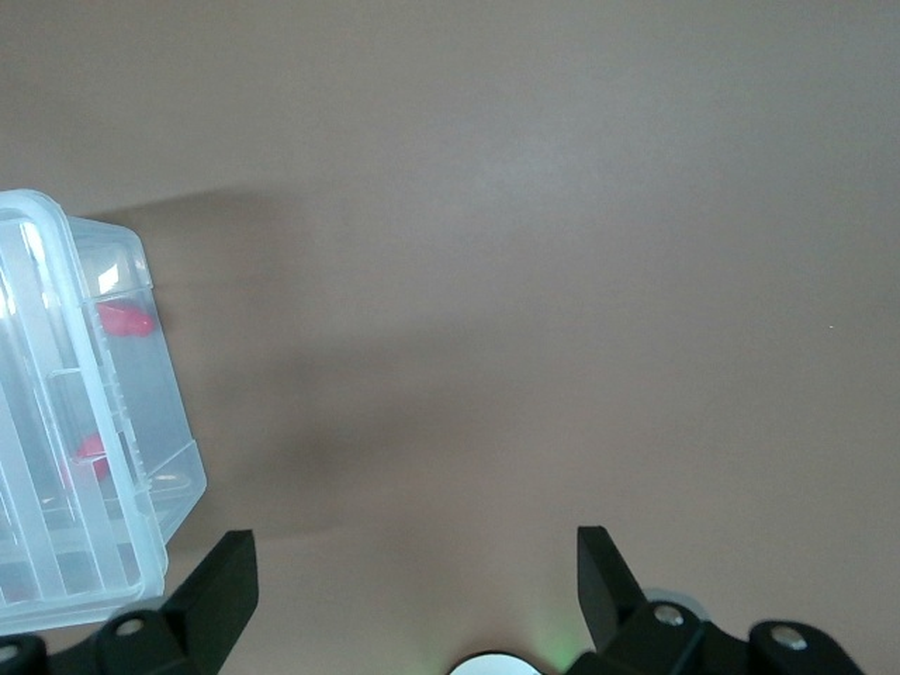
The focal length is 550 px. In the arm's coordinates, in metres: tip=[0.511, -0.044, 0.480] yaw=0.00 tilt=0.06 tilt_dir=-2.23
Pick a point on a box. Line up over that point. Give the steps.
Box: at (132, 470)
Where the gripper would land: (454, 324)
Gap right in the picture ≈ -0.282 m
Gap up in the picture ≈ -0.103 m
Picture right, in the arm's axes = (cos(yaw), sin(yaw)) = (cos(0.00), sin(0.00)) = (1.000, 0.000)
Picture up, in the arm's axes = (-sin(yaw), cos(yaw)) = (0.000, 1.000)
Move = gap right * picture right + gap up * picture up = -0.282 * (1.000, 0.000) + (-0.103) * (0.000, 1.000) = (-0.282, -0.103) m
New position = tip + move = (0.511, -0.044) + (-0.282, -0.103) = (0.229, -0.147) m
Distance to move = sqrt((-0.282)^2 + (-0.103)^2) = 0.300 m
Lined up already (within 0.02 m)? 0.300 >= 0.02, so no
